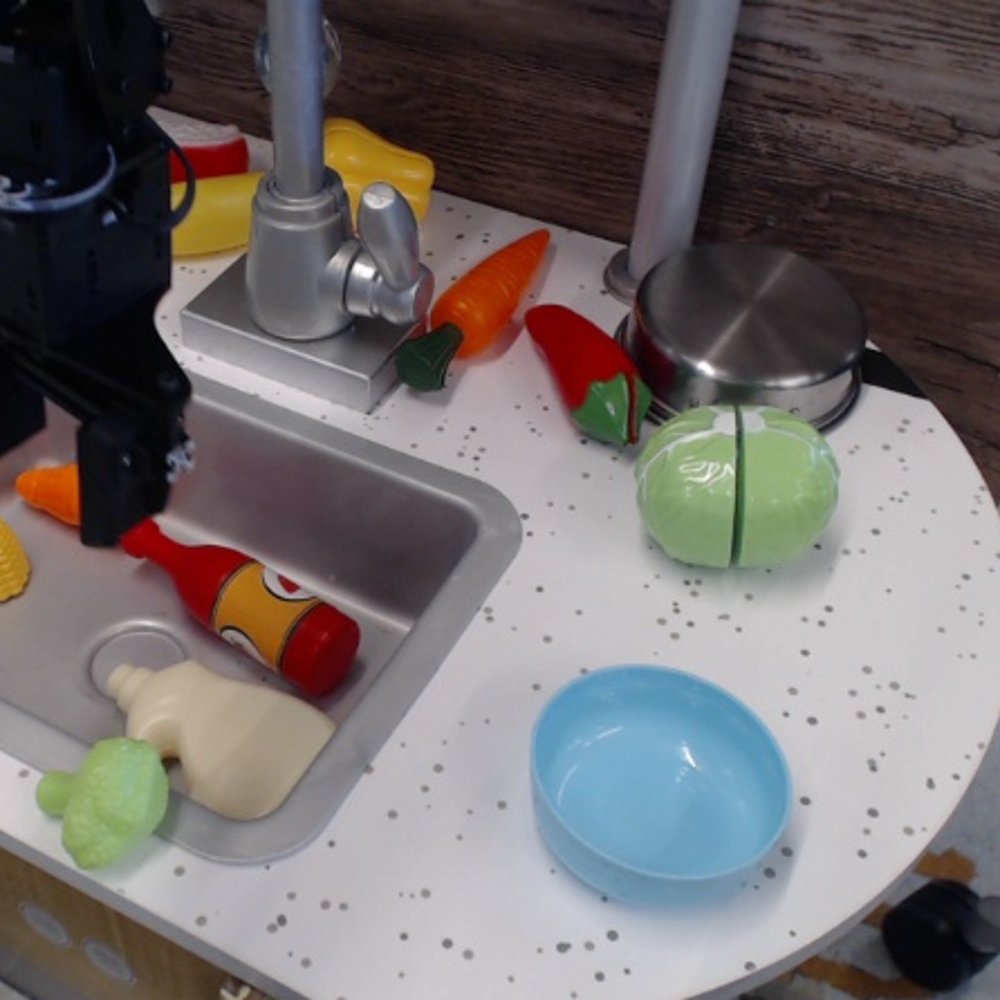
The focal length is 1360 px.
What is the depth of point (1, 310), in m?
0.362
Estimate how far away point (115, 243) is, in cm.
35.1
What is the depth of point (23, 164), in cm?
32.3
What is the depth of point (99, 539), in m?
0.389
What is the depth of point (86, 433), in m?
0.359
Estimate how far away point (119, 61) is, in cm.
31.2
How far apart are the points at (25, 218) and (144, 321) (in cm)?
5.1
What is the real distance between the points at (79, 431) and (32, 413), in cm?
7.0
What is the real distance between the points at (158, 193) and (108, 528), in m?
0.093
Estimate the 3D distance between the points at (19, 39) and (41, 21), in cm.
1.0
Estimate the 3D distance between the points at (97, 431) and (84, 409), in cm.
1.8
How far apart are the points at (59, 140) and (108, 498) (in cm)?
9.8
